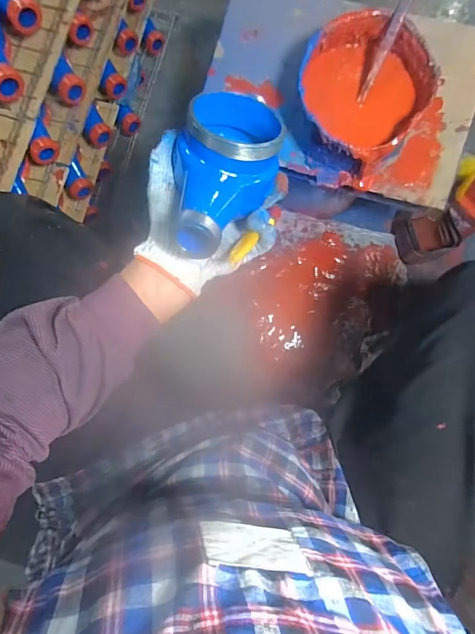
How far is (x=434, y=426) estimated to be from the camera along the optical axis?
0.339 metres

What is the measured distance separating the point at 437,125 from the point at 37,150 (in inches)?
22.33

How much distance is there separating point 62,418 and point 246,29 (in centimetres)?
57.5

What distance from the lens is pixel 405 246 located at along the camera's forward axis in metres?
0.738

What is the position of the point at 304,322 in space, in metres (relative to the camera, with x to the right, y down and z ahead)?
(0.127, 0.010, 0.744)

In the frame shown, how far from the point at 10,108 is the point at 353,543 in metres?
0.626

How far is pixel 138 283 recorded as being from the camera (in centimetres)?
33.3

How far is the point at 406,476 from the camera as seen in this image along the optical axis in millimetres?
349

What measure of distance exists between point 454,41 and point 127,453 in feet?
2.224

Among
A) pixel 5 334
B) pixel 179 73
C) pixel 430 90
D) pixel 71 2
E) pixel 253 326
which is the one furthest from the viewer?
pixel 179 73

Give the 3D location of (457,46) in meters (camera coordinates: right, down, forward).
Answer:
(0.304, -0.374, 0.539)

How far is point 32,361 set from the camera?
0.960ft

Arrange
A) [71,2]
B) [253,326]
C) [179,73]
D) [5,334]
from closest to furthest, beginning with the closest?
[5,334] < [71,2] < [253,326] < [179,73]

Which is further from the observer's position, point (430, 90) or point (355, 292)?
point (355, 292)

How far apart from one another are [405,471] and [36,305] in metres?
0.346

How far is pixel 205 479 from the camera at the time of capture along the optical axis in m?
0.348

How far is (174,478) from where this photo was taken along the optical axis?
35.0cm

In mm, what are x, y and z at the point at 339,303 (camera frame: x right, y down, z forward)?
(194, -26, 745)

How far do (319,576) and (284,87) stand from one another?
0.592 m

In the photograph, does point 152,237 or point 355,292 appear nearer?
point 152,237

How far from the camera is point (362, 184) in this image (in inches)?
21.72

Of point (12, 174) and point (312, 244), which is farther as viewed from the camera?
point (312, 244)

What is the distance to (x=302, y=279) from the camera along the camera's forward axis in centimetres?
75.7
